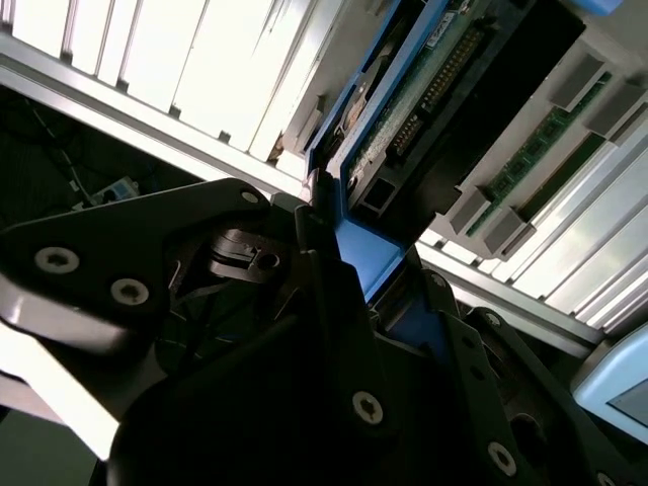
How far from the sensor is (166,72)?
28.1 centimetres

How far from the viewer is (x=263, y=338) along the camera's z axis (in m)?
0.08

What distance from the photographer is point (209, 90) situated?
287mm

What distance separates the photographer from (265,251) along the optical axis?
0.11m

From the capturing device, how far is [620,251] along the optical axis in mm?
346

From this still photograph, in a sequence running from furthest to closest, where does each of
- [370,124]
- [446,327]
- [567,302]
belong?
[567,302] > [370,124] > [446,327]

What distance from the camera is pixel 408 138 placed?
4.64 inches

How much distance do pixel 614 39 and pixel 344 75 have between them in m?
0.17

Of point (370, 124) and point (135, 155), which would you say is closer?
point (370, 124)

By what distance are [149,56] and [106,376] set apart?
0.27 meters

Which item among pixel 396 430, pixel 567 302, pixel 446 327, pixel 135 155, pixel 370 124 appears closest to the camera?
pixel 396 430

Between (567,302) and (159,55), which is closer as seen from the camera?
(159,55)

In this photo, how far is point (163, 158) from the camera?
313 millimetres

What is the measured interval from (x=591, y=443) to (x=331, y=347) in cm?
6.4

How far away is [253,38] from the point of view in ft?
0.88

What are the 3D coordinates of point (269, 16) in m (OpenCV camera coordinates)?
(-0.035, -0.148, 0.262)

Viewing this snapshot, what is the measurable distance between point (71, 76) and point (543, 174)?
35.5 centimetres

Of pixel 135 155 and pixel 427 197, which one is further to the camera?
pixel 135 155

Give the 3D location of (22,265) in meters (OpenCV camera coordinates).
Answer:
(-0.047, 0.004, 0.062)

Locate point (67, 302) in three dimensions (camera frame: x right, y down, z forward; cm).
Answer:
(-3.9, 0.9, 6.1)

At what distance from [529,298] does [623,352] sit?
0.309 ft

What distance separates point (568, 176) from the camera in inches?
11.50

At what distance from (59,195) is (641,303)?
1.43m
